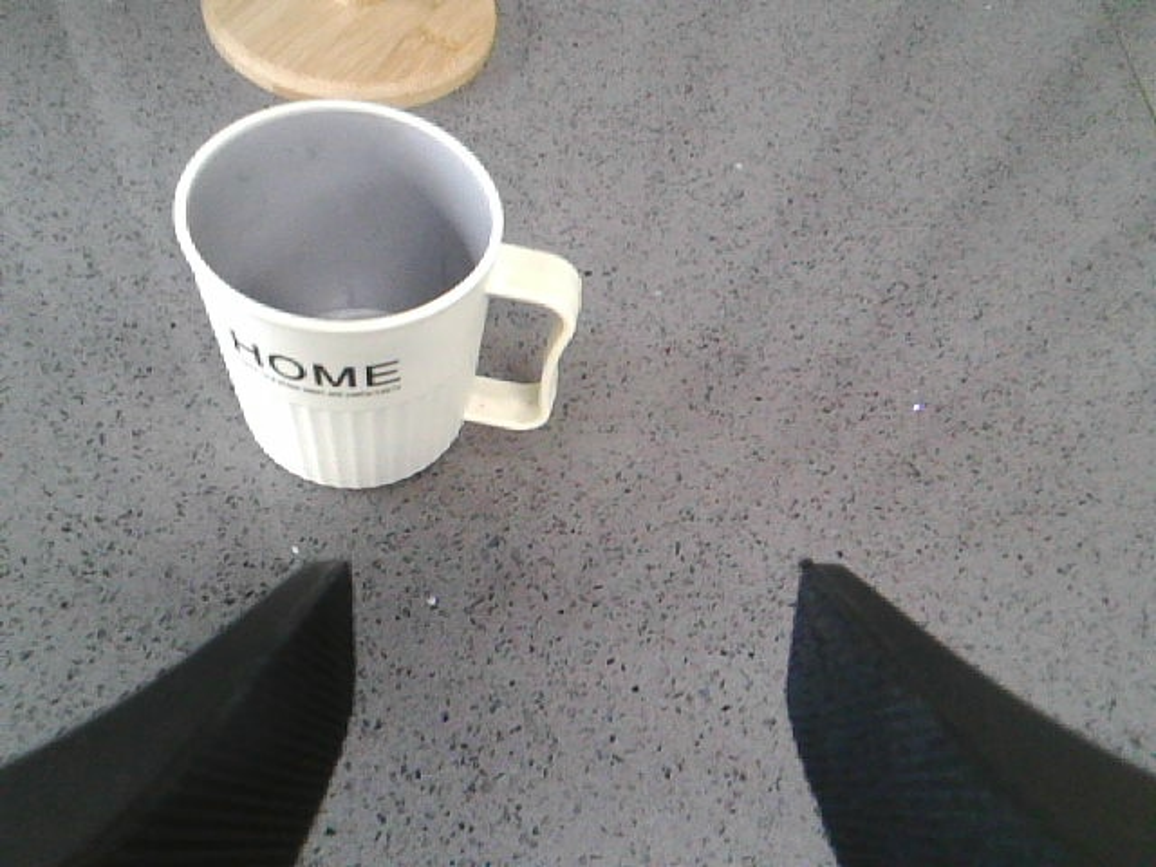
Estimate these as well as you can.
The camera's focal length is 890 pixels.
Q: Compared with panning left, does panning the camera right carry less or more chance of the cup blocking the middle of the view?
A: less
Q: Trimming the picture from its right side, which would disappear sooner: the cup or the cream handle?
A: the cream handle
